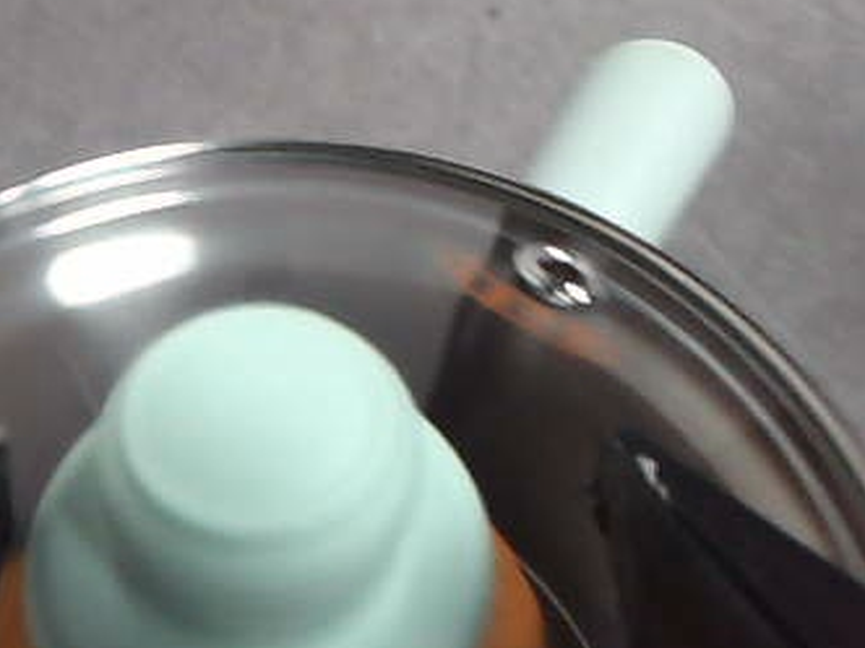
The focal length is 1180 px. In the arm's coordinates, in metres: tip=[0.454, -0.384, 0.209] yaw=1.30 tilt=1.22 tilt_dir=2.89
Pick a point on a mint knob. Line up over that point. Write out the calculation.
Mint knob: at (254, 540)
Where the gripper would land: (316, 472)
Gap right in the image ~ -0.005 m
Gap up in the image ~ -0.015 m
Image right, in the arm's axes = (cos(yaw), sin(yaw)) = (cos(1.30), sin(1.30)) = (0.267, 0.964)
Image up, in the arm's axes = (-sin(yaw), cos(yaw)) = (-0.964, 0.267)
Move = gap right * image right + gap up * image up = -0.005 * (0.267, 0.964) + (-0.015) * (-0.964, 0.267) = (0.013, -0.009) m
Goal = tip + move = (0.454, -0.384) + (0.013, -0.009) = (0.467, -0.393) m
Length of the move = sqrt(0.013**2 + (-0.009)**2) = 0.016 m
Lined up before moving (within 0.02 m)? 0.016 < 0.02, so yes
